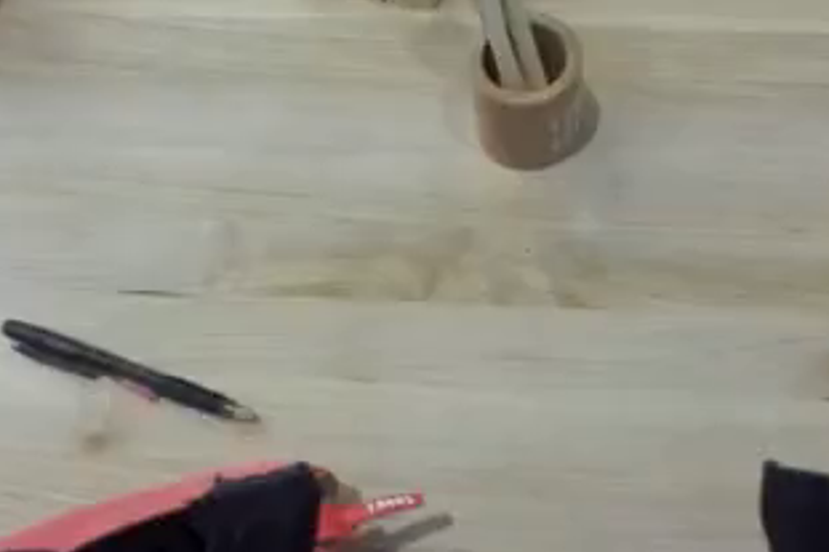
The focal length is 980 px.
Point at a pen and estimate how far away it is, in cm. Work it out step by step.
Pixel: (46, 348)
Opposite edges: (3, 333), (256, 417)
Span in the image = √((256 − 3)² + (417 − 333)²) = 267 px
Actual span ≈ 14.2 cm
Depth = focal length × actual span ÷ span in the image = 980 × 14.2 ÷ 267 = 52.1 cm
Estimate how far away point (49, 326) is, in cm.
51.4
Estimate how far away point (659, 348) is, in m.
0.498
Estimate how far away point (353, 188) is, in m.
0.536
